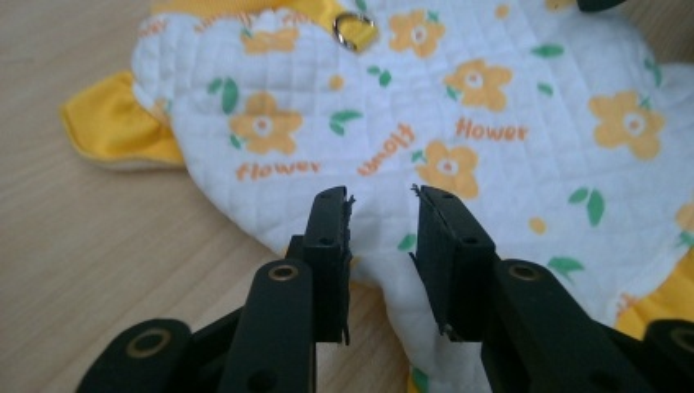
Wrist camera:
Q1. distance the spot at [243, 51] and the spot at [522, 184]
Measure in metres. Roughly is fine. Use a full sentence.
A1. The distance from the spot at [243, 51] to the spot at [522, 184] is 0.13 m.

Q2. the depth at the spot at [539, 252] in metres? Roughly is fine. Use a full sentence.
A2. From the viewpoint of this photo, the spot at [539, 252] is 0.12 m away.

Q3. For this image, determine the depth of the spot at [146, 275]. Measure in metres. Roughly is fine. Use a full sentence.
A3. Judging by eye, the spot at [146, 275] is 0.14 m from the camera.

